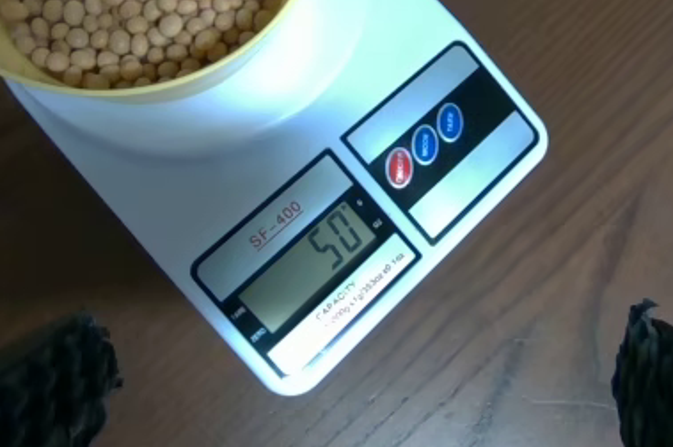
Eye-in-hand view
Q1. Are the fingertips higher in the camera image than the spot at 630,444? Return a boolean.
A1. True.

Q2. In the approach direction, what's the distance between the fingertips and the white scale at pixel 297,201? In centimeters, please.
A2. The white scale at pixel 297,201 is 11.4 cm ahead.

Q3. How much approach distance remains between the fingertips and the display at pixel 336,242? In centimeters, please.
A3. About 10.8 cm along the axis.

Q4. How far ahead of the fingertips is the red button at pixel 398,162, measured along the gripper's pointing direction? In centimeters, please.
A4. 13.2 cm forward.

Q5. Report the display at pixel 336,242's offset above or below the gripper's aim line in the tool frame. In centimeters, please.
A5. Move the gripper 5.5 cm down.

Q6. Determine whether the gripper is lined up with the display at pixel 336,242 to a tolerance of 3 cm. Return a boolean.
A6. False

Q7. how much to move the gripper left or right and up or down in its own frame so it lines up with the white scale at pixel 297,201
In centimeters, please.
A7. Move 2.7 cm left and 4.0 cm down.

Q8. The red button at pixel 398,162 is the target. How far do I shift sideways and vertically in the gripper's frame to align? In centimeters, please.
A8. Shift 1.1 cm right and 3.3 cm down.

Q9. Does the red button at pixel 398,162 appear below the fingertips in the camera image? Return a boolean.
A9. False.

